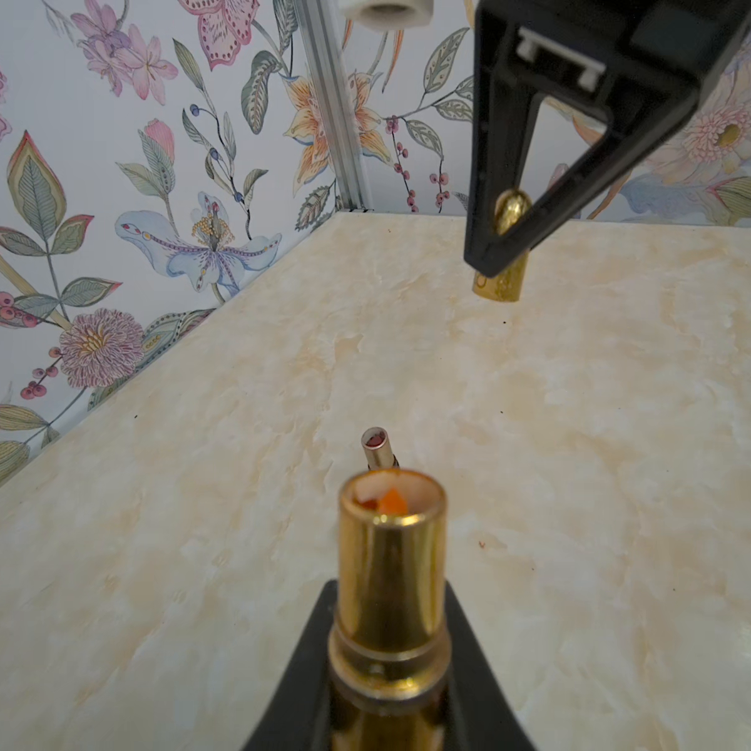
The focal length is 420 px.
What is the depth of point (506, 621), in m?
0.227
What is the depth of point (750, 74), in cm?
44.0
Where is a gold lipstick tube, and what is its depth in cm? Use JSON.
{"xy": [388, 643], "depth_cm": 5.9}
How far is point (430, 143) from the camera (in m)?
0.658
